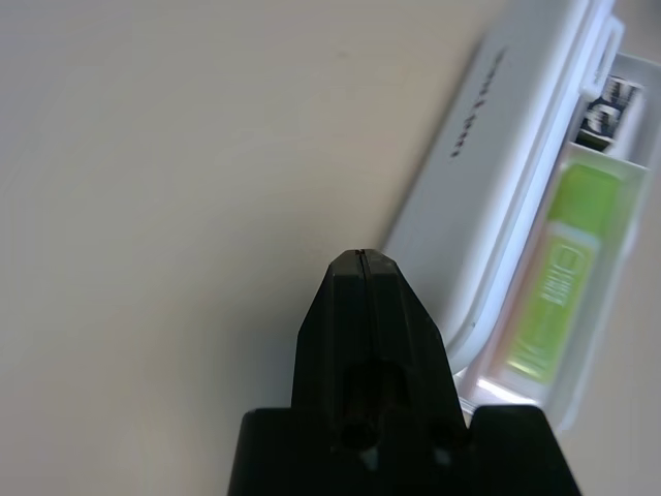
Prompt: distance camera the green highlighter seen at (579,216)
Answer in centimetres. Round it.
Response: Roughly 20 centimetres

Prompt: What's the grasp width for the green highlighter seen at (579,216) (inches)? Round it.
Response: Roughly 1 inch

